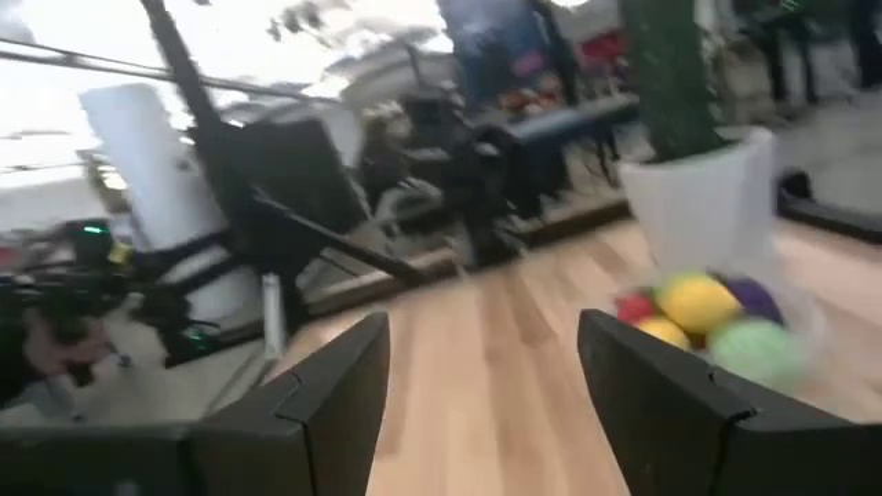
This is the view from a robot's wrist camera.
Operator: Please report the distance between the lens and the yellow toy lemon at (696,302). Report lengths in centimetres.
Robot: About 33.9 cm.
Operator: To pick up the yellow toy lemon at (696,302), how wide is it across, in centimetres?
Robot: It's about 4.8 cm across.
